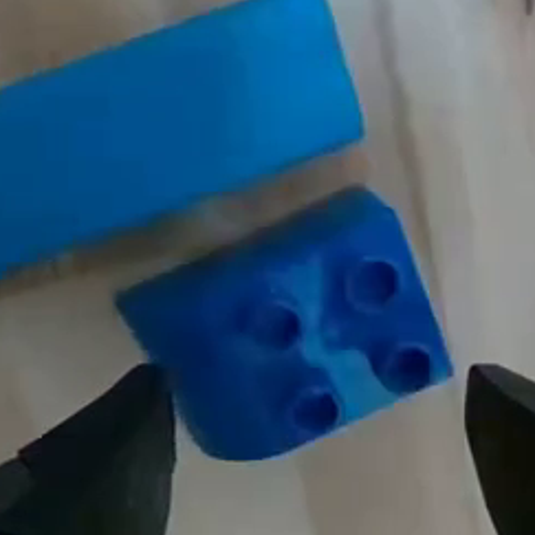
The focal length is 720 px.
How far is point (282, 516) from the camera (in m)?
0.148
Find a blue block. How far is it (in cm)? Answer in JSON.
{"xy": [181, 115], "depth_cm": 10.1}
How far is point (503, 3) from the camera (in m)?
0.118
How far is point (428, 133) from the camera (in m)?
0.124
